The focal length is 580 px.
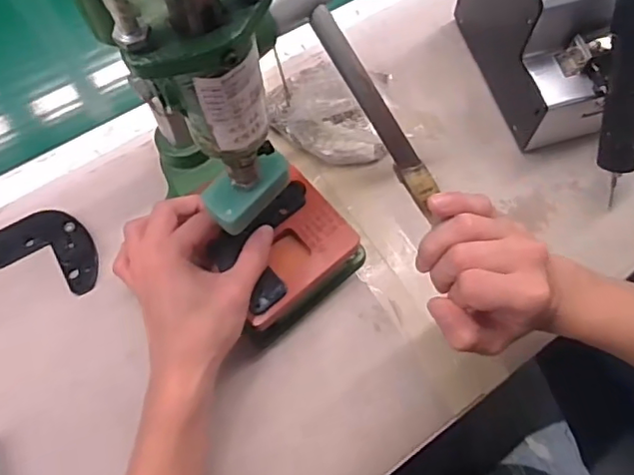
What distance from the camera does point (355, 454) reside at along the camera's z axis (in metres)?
0.451

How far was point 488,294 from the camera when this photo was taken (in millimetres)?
342

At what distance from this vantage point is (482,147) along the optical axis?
1.754 ft

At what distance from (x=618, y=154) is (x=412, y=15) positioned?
0.875 ft

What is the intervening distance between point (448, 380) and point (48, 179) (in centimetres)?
38.6

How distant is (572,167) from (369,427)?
0.970ft

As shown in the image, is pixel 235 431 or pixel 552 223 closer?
pixel 235 431

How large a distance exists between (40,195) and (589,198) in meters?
0.491

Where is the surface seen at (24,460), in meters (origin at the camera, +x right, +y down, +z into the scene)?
(-0.207, 0.155, 0.465)

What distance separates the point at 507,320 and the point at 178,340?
8.40 inches

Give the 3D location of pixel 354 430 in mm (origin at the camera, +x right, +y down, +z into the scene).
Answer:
(31, 140, 454)

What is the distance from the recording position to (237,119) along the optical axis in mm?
293

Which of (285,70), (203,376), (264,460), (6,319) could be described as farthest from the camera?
(285,70)

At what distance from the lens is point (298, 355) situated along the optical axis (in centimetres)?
46.5

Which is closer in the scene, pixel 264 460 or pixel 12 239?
pixel 264 460

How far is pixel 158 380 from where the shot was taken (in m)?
0.402

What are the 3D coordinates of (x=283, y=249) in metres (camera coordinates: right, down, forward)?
(-0.024, 0.007, 0.459)

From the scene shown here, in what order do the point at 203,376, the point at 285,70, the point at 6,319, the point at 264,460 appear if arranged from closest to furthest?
1. the point at 203,376
2. the point at 264,460
3. the point at 6,319
4. the point at 285,70

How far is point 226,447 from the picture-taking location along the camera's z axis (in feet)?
1.461

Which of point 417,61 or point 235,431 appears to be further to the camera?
point 417,61

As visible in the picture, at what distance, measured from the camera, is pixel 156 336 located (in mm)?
407

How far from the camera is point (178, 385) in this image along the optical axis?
1.299 feet

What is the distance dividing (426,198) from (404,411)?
189 millimetres
